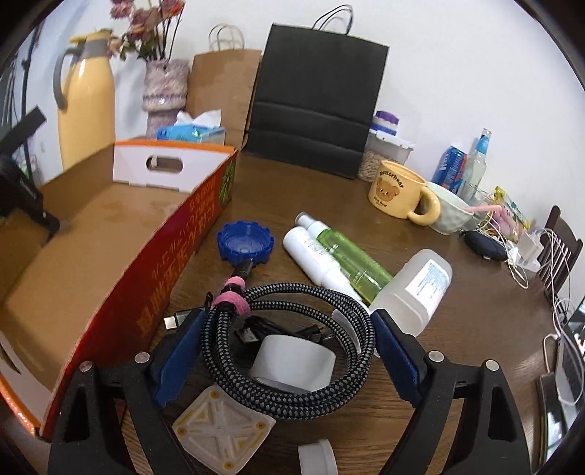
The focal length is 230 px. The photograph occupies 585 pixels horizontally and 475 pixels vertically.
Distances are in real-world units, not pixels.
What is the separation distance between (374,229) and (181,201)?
27.4cm

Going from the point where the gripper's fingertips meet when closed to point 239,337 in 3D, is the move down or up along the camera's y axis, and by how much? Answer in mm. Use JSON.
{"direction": "down", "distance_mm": 20}

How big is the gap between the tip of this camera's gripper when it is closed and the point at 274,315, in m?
0.049

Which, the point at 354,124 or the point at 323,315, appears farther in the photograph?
the point at 354,124

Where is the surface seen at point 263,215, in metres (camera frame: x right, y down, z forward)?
(-0.033, -0.042, 0.282)

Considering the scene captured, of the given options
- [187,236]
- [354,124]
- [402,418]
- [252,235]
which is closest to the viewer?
[402,418]

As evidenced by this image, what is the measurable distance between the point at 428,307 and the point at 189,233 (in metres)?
0.189

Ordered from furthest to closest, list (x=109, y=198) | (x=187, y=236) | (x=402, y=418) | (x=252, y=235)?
(x=109, y=198)
(x=252, y=235)
(x=187, y=236)
(x=402, y=418)

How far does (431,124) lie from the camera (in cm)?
43.7

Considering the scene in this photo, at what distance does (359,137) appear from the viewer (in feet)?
1.354

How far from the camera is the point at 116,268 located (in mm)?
168

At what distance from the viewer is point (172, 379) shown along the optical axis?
0.215 feet

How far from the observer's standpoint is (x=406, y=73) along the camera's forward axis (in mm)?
373

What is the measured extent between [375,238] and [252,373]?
248 mm

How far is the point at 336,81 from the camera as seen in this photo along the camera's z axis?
0.353 meters

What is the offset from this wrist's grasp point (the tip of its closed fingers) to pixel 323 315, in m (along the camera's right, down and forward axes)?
(0.020, 0.004, 0.003)

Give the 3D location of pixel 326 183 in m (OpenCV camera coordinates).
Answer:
(0.073, -0.125, 0.417)

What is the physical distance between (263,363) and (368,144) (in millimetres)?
467

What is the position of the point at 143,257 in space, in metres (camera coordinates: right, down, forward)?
(-0.081, 0.005, 0.106)

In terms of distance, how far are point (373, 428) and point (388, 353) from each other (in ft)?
0.266

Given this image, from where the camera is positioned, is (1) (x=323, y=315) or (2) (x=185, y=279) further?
(2) (x=185, y=279)

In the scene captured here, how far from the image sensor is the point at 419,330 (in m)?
0.121

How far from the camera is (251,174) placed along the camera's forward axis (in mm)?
387

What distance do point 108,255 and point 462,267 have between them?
1.581ft

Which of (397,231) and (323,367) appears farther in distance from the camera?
(397,231)

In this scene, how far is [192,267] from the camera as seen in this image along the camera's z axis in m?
0.191

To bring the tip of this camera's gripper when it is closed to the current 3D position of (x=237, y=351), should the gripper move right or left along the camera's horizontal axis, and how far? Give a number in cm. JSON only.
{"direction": "left", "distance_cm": 3.4}
